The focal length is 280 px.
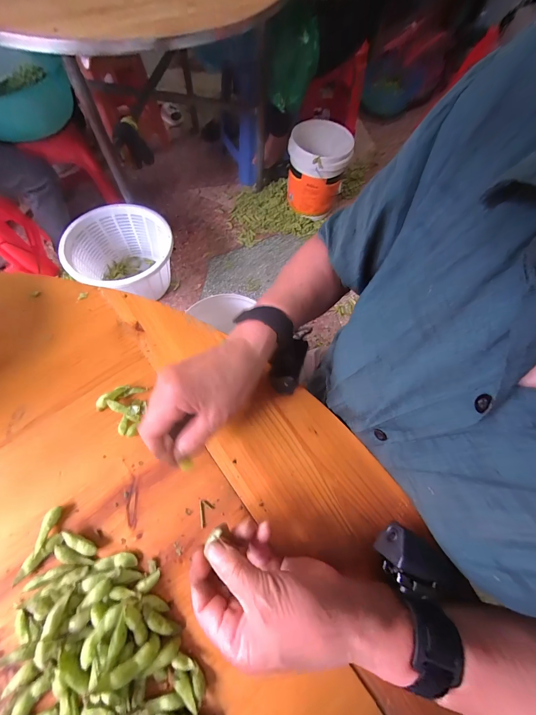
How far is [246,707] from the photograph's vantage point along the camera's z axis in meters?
0.221

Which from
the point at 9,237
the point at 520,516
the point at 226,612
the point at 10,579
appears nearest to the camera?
the point at 520,516

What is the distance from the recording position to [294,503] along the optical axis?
284 millimetres

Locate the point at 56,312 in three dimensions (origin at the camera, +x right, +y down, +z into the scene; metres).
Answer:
(-0.268, -0.057, 0.354)

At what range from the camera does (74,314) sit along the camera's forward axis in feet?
1.165

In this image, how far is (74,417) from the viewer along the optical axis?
301 millimetres

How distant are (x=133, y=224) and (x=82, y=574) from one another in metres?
1.276

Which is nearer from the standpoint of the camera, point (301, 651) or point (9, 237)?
point (301, 651)

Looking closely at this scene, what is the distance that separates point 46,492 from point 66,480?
0.020 meters

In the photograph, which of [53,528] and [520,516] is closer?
[520,516]

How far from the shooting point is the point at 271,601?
0.189 m

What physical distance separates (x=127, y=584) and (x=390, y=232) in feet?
1.238

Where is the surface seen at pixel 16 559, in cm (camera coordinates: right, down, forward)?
(-22.8, 18.3, 25.3)

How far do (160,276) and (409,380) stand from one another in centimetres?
105.8

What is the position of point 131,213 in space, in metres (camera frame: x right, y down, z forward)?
(-0.559, -0.588, 1.141)

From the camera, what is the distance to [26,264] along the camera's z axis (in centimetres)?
109.1

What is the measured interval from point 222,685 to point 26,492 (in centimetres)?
24.6

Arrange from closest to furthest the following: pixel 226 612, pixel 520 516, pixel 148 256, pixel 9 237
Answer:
pixel 520 516 < pixel 226 612 < pixel 9 237 < pixel 148 256

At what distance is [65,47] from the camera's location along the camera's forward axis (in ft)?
2.166

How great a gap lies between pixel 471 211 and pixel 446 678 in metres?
0.300

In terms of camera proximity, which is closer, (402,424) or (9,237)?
(402,424)

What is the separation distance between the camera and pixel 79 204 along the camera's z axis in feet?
4.877

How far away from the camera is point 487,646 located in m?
0.198
